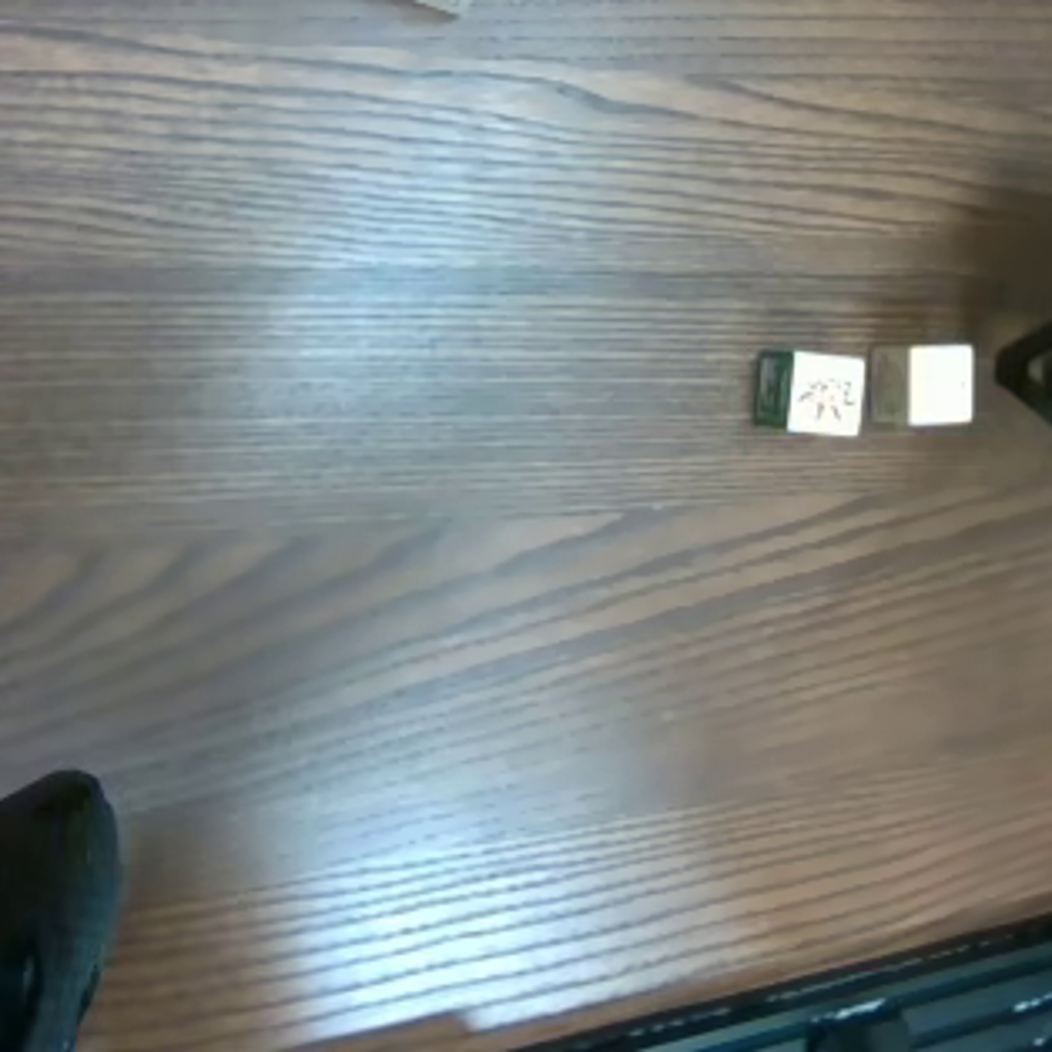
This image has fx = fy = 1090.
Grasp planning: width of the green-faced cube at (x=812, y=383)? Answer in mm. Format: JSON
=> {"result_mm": 41}
